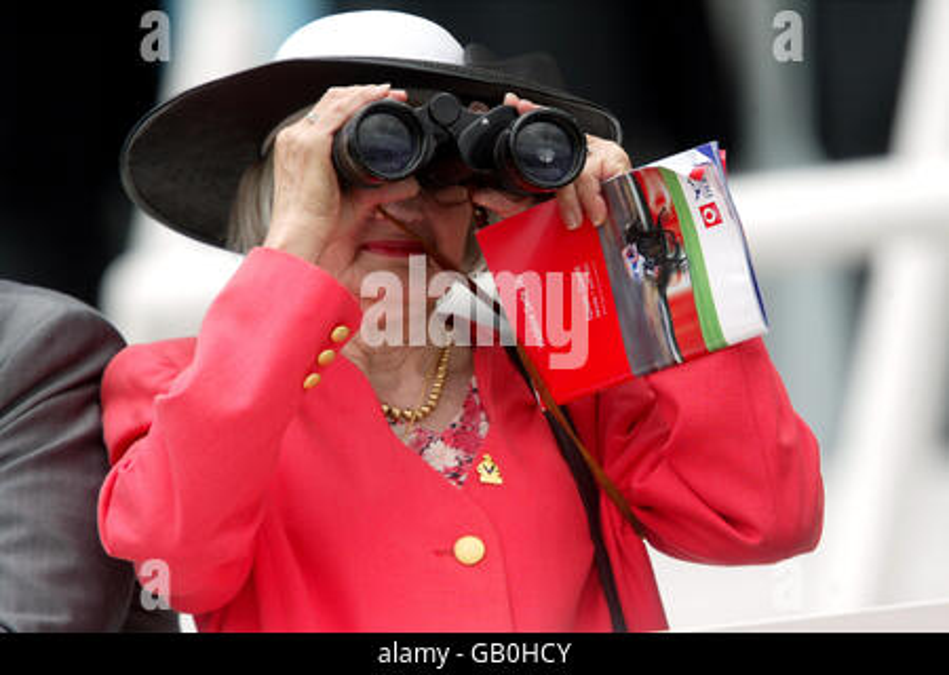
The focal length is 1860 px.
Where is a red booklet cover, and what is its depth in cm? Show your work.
Location: (629, 277)
Edges: (509, 321), (743, 235)
Apparent span = sqrt((743 - 509)^2 + (321 - 235)^2) = 249 px
True span ≈ 18.7 cm
Depth = focal length * true span / apparent span = 1860 * 18.7 / 249 = 139.7 cm
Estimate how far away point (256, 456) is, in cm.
129.1
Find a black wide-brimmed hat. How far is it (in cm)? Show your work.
Location: (302, 70)
Edges: (121, 163), (547, 58)
Apparent span = sqrt((547 - 121)^2 + (163 - 58)^2) = 439 px
True span ≈ 35.1 cm
Depth = focal length * true span / apparent span = 1860 * 35.1 / 439 = 148.7 cm
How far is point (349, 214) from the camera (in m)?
1.404
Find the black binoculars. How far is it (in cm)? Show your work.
Location: (460, 146)
Edges: (334, 142), (585, 150)
Apparent span = sqrt((585 - 334)^2 + (150 - 142)^2) = 251 px
True span ≈ 18.7 cm
Depth = focal length * true span / apparent span = 1860 * 18.7 / 251 = 138.6 cm
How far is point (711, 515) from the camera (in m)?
1.443
